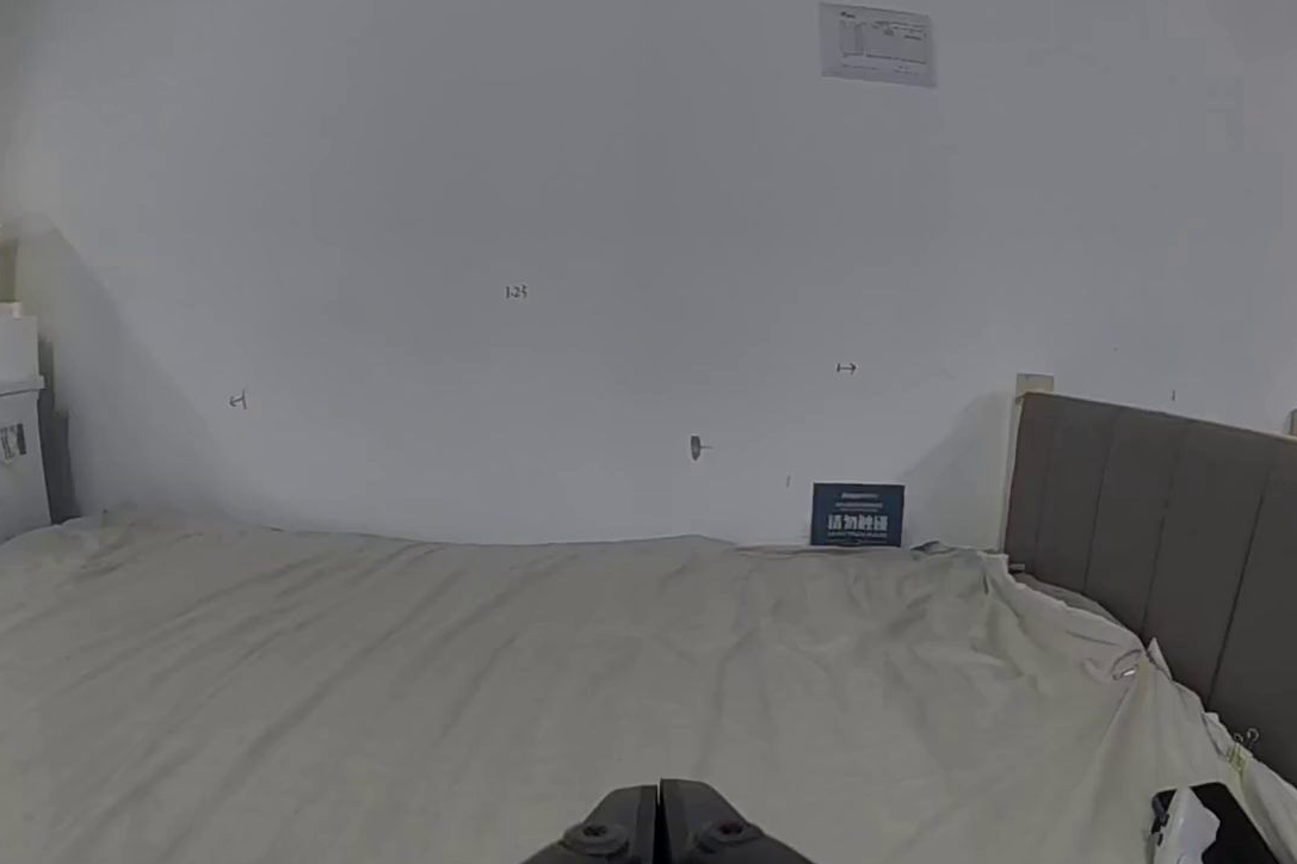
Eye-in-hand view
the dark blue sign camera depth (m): 1.255
